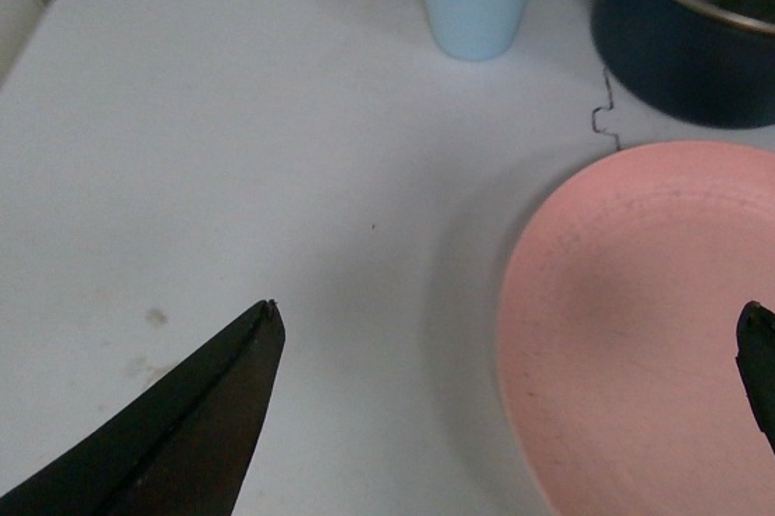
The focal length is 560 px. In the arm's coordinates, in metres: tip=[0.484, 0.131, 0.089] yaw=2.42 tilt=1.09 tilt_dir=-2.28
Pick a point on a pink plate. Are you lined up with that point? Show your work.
Pink plate: pixel (700, 320)
Going straight down, the gripper lands at: (458, 449)
Error right in the picture ≈ 0.124 m
Error up in the picture ≈ 0.061 m
Picture right, in the arm's axes = (cos(yaw), sin(yaw)) = (cos(2.42), sin(2.42)) = (-0.751, 0.661)
Picture up, in the arm's axes = (-sin(yaw), cos(yaw)) = (-0.661, -0.751)
Move = error right × picture right + error up × picture up = 0.124 × (-0.751, 0.661) + 0.061 × (-0.661, -0.751) = (-0.133, 0.036) m
Goal = tip + move = (0.484, 0.131) + (-0.133, 0.036) = (0.351, 0.167) m
Length of the move = √((-0.133)² + 0.036²) = 0.138 m
Lined up (within 0.02 m)? 0.138 ≥ 0.02, so no
